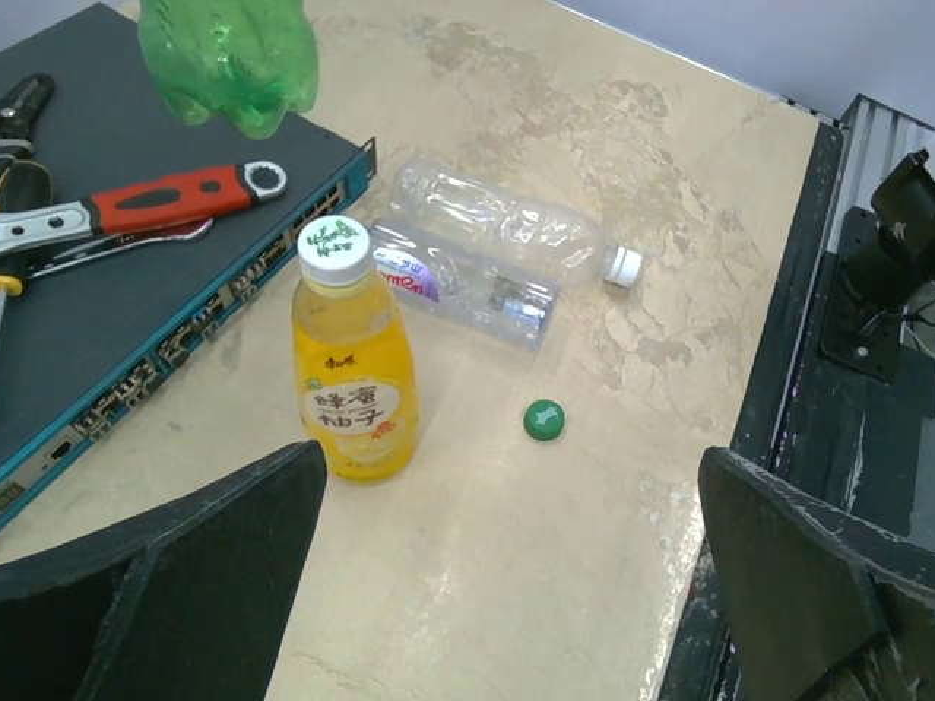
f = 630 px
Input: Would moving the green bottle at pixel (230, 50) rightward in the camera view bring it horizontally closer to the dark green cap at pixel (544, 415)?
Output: Yes
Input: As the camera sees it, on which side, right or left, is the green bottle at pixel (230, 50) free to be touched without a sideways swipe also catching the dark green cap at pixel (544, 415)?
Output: Left
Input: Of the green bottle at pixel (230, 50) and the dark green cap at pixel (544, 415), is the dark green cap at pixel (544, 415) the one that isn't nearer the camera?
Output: Yes
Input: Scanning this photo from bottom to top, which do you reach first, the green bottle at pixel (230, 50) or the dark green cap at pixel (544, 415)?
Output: The dark green cap
